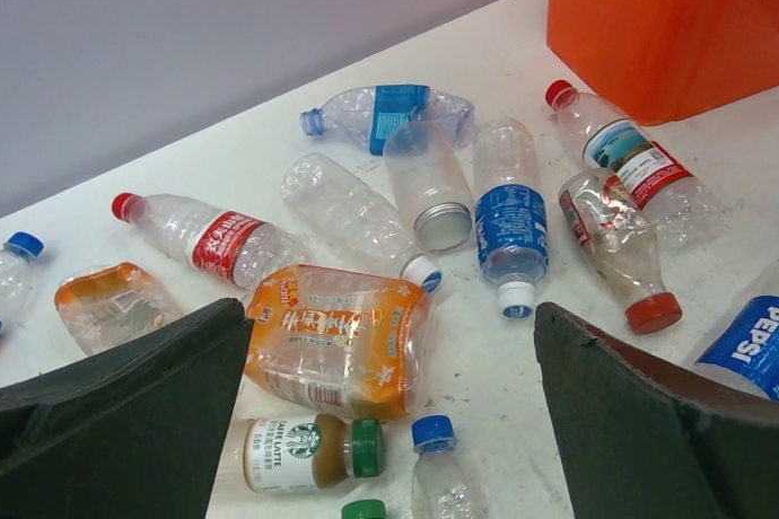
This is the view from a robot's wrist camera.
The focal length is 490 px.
(1) Would tapping the blue Pepsi label near 771,344 from the right move it closer to the middle of the image?
A. no
B. yes
Solution: B.
(2) Reading the photo row by row from the top, which of the cap near 655,313 or the bottle near 342,208 would you reach first?
A. the cap
B. the bottle
Solution: B.
(3) After mirroring the image left-to-right, would the blue Pepsi label near 771,344 sit to the left or right of the bottle near 342,208?
A. left
B. right
Solution: A.
(4) To set a cup down right next to the cap near 655,313, which side of the image should it go on, left or right?
A. right
B. left
Solution: A.
(5) Drawing a vertical line through the cap near 655,313, how many of the bottle near 342,208 and the cap near 655,313 lie strictly to its left in the picture: none or one?
A. none
B. one
Solution: B.
(6) Rotate this image 180 degrees: would the blue Pepsi label near 771,344 then appear higher than the bottle near 342,208?
A. no
B. yes
Solution: B.
